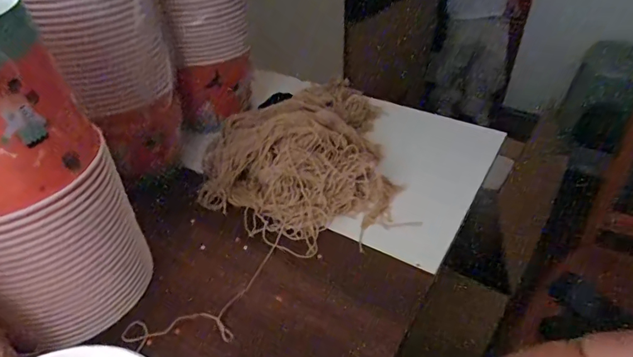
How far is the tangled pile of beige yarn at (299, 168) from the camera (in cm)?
60.4
